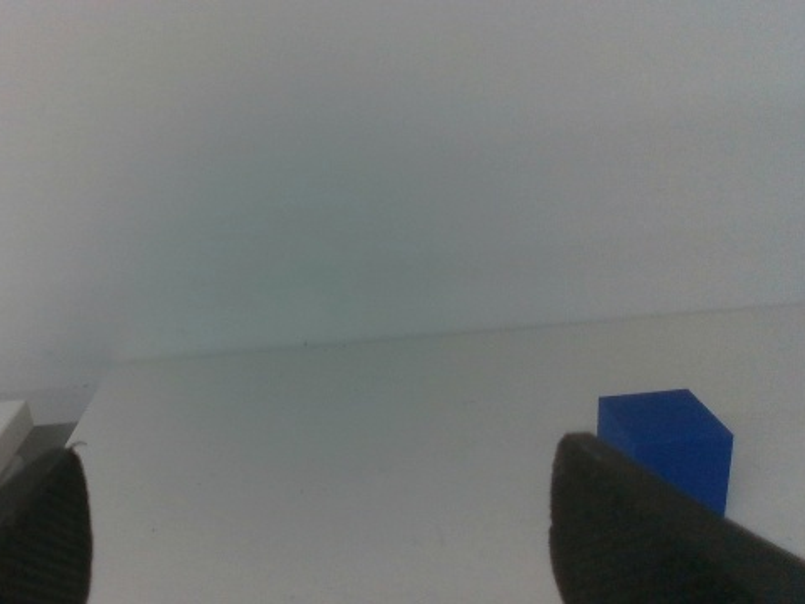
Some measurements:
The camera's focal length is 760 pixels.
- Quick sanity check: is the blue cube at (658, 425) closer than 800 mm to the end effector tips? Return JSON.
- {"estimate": true}
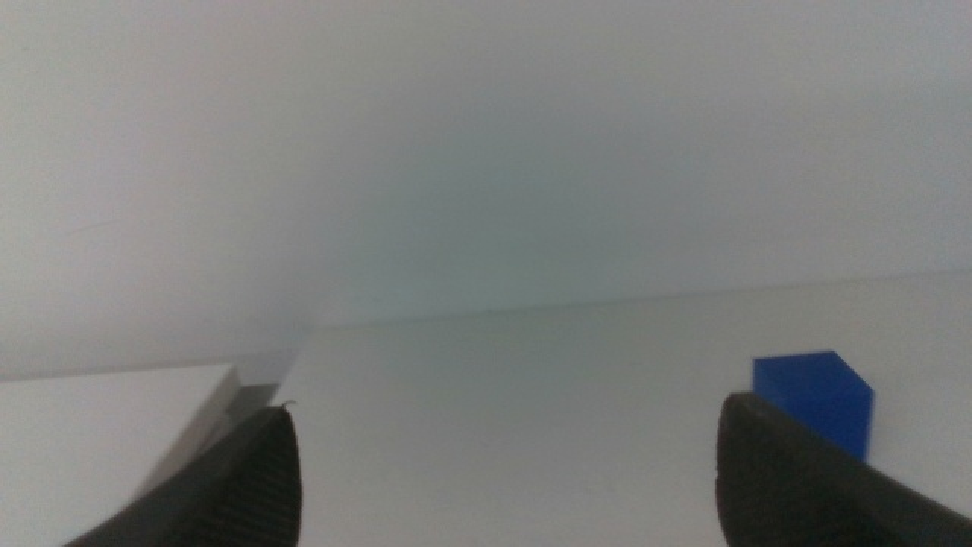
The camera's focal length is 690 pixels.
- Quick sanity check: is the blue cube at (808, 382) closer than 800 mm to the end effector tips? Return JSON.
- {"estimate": true}
